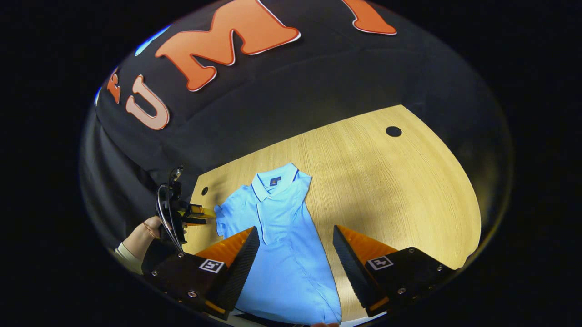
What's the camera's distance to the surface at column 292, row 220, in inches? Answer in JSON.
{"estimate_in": 14.0}
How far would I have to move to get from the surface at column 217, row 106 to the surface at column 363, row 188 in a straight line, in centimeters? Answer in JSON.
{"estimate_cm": 51.7}
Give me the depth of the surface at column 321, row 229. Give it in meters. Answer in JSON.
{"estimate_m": 0.308}
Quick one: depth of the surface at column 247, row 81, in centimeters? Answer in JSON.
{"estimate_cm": 33.9}
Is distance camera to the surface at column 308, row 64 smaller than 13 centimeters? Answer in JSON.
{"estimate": false}
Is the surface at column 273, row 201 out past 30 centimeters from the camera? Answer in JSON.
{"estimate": true}
